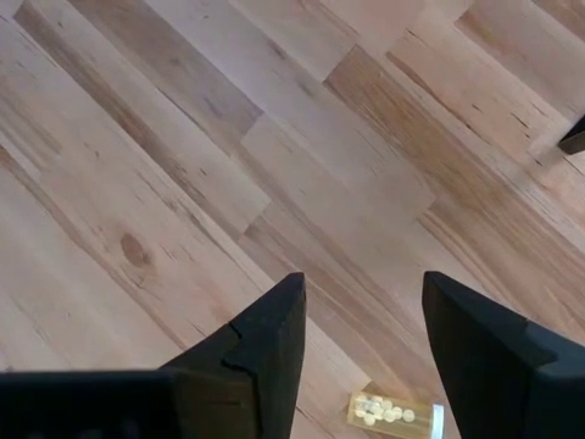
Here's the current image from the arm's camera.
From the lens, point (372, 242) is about 28.0 cm away.
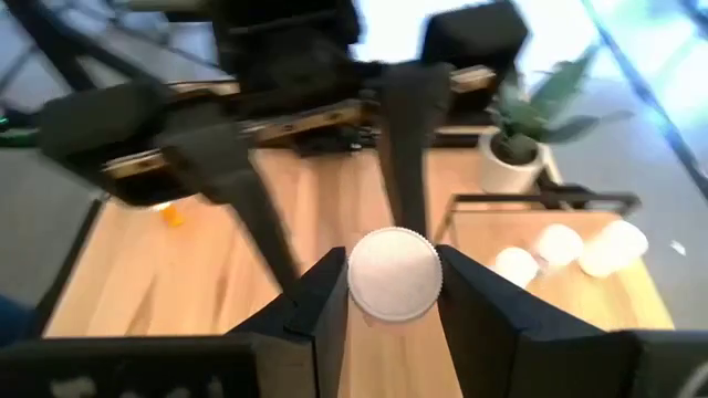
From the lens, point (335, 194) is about 59.3 cm away.
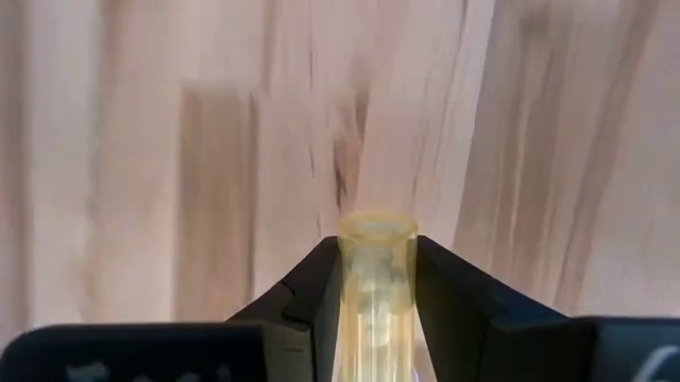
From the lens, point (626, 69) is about 12.6 cm away.
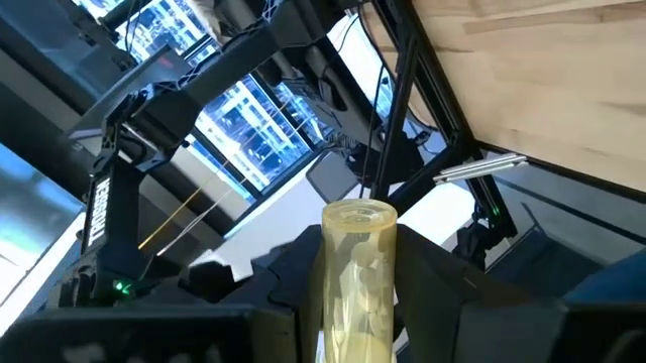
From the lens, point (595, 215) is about 181.3 cm away.
